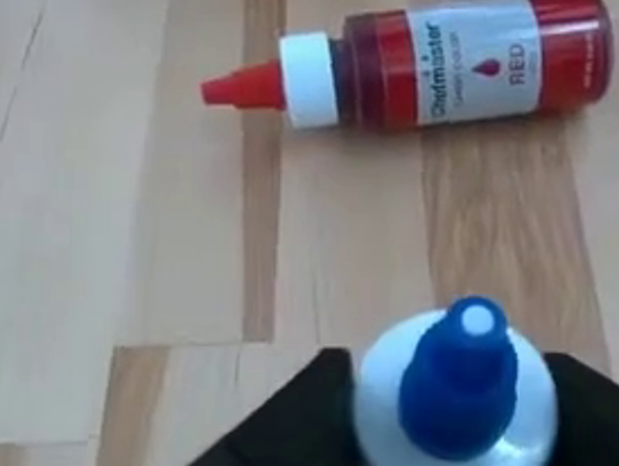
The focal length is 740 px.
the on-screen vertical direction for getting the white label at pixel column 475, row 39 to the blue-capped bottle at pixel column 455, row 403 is down
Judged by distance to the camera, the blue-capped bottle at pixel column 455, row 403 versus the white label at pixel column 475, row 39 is closer.
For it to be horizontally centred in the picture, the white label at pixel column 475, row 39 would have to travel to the left.
